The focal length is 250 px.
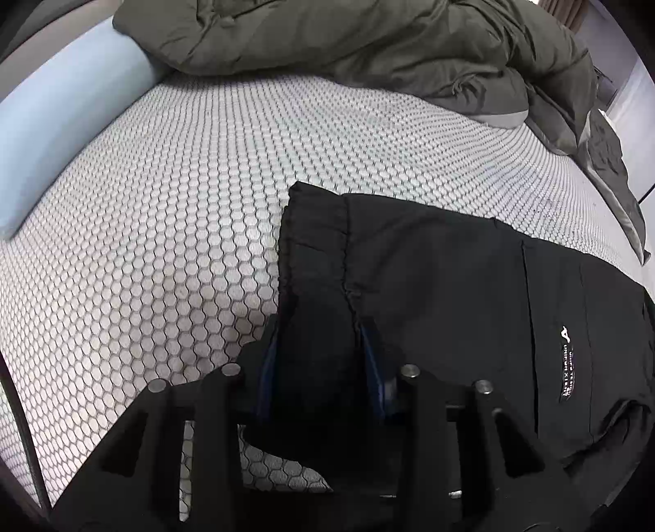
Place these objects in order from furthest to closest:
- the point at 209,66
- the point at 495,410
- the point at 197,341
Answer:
the point at 209,66 > the point at 197,341 > the point at 495,410

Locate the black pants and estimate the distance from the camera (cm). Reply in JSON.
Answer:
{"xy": [430, 278], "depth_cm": 15.0}

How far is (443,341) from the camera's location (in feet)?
0.43

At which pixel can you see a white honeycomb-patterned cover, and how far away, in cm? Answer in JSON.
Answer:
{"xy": [163, 204], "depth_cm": 16.0}

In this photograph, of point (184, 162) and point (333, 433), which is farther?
point (184, 162)

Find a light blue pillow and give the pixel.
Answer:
(53, 122)

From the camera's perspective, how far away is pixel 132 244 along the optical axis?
143 millimetres

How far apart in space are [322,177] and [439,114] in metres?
0.22

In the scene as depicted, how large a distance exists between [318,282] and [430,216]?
10.1cm

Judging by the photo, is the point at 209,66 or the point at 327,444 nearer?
the point at 327,444

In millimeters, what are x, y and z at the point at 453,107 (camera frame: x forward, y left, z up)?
(267, -183, 213)

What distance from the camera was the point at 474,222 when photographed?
18.0 cm

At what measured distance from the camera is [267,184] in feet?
0.58

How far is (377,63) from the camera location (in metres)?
0.24

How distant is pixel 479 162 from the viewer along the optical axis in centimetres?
23.1

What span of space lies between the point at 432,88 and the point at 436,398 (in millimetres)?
345

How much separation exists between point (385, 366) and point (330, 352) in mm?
33

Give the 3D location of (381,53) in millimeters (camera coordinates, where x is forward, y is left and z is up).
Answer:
(227, -74, 256)

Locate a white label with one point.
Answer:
(567, 359)

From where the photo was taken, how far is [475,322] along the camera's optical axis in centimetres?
14.0

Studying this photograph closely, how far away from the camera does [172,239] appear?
0.15 metres

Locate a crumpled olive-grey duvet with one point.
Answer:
(368, 41)
